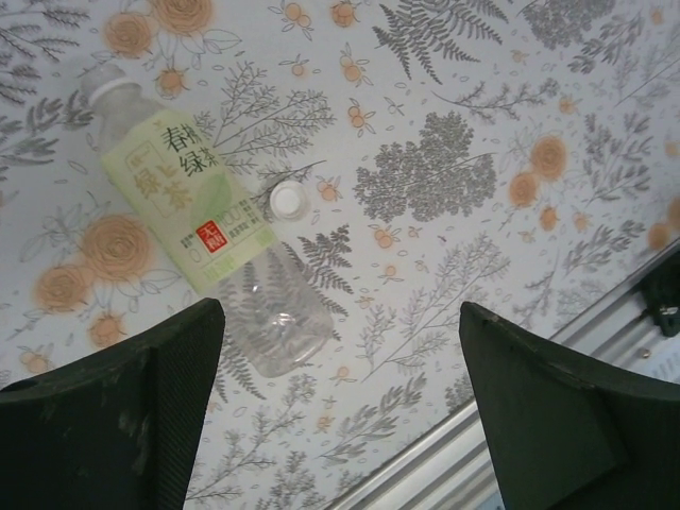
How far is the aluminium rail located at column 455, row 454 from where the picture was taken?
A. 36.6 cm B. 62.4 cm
A. 36.6 cm

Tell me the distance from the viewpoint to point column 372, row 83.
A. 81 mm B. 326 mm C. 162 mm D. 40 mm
B. 326 mm

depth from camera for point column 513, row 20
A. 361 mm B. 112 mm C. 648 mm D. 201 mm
A. 361 mm

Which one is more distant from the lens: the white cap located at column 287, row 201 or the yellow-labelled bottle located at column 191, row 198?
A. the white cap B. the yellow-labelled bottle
A. the white cap

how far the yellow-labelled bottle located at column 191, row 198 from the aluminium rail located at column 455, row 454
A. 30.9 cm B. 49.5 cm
A. 30.9 cm

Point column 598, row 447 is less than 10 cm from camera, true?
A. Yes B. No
A. Yes

